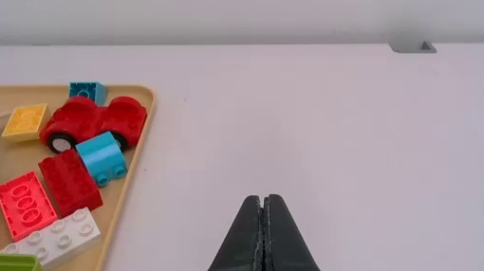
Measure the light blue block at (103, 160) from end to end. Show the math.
True size ≈ 4.0 cm
Opposite edges: (93, 139), (113, 178)
Apparent size = √((113 − 93)² + (178 − 139)²) = 44 px
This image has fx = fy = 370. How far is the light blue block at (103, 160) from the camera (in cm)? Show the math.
Distance from the camera = focal length × true size ÷ apparent size = 370 × 4.0 ÷ 44 = 33.6 cm
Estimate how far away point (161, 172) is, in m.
0.345
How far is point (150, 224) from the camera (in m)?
0.299
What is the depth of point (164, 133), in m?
0.390
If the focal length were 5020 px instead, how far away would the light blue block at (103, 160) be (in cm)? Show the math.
Distance from the camera = focal length × true size ÷ apparent size = 5020 × 4.0 ÷ 44 = 456.4 cm
